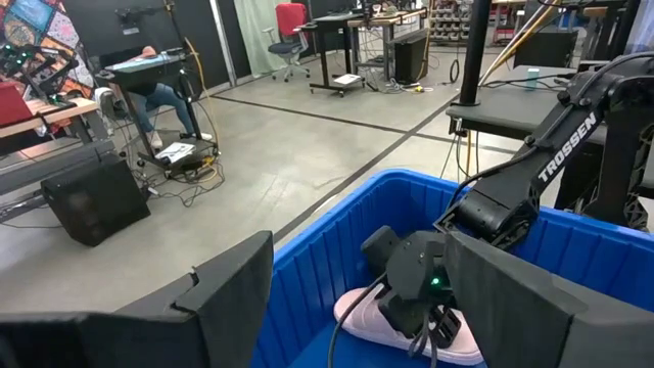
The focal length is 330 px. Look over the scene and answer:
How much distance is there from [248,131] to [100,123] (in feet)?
4.880

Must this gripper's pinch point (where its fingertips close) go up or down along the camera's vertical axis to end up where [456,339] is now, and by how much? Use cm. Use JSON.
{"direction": "down", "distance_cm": 20.4}

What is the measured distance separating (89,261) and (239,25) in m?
4.184

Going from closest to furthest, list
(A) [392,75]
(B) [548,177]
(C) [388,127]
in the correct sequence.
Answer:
(B) [548,177], (C) [388,127], (A) [392,75]

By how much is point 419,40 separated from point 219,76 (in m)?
2.992

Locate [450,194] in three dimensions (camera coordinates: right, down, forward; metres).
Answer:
(0.205, 0.013, 0.562)

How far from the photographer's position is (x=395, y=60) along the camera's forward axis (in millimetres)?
4289

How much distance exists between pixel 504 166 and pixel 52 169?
2.765 m

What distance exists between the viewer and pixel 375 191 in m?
0.597

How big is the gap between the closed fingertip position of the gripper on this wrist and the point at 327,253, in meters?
0.421

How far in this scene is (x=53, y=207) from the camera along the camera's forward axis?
2.114 meters

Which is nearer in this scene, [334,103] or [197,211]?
[197,211]

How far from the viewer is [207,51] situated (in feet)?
15.892

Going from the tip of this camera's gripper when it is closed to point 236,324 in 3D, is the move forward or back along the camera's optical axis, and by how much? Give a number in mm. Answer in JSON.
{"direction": "back", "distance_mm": 35}

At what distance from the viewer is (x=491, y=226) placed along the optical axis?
0.363 metres

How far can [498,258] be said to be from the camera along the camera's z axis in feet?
0.272

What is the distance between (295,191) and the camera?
8.436 feet

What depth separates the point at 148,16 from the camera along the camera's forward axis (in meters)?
2.590

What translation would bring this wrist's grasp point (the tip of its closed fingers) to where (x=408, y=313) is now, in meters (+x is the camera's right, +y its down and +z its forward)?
(0.087, 0.138, 0.300)

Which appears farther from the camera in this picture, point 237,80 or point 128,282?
point 237,80

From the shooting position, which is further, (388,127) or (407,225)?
(388,127)

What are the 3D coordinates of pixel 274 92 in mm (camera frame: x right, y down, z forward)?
(-811, -1382, 4841)

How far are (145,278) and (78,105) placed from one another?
1.311 m

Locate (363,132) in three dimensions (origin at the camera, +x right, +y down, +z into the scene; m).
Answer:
(0.335, -0.546, 3.321)

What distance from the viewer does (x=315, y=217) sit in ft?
7.433

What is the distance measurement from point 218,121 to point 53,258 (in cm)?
234.7

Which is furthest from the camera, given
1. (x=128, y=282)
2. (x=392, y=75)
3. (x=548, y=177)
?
(x=392, y=75)
